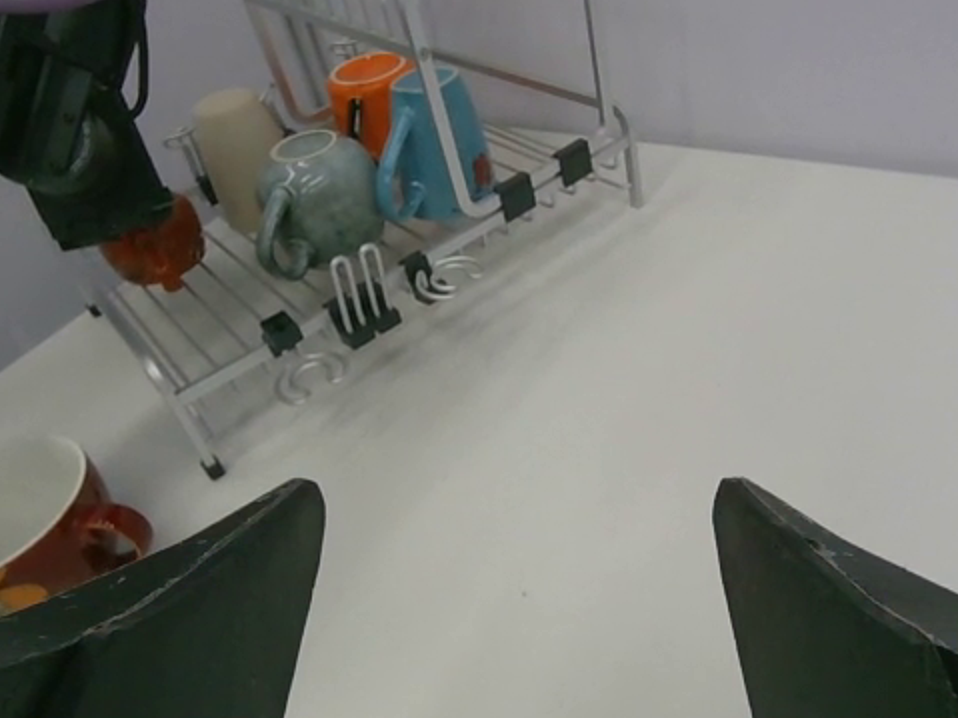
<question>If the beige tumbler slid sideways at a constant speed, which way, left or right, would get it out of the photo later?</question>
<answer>right</answer>
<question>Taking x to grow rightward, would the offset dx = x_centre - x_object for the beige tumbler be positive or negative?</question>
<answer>positive</answer>
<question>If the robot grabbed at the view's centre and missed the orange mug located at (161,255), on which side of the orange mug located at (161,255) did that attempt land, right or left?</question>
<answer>right</answer>
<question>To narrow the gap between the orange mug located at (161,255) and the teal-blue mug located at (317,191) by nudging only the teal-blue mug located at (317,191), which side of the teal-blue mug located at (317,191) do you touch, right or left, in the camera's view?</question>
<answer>right</answer>
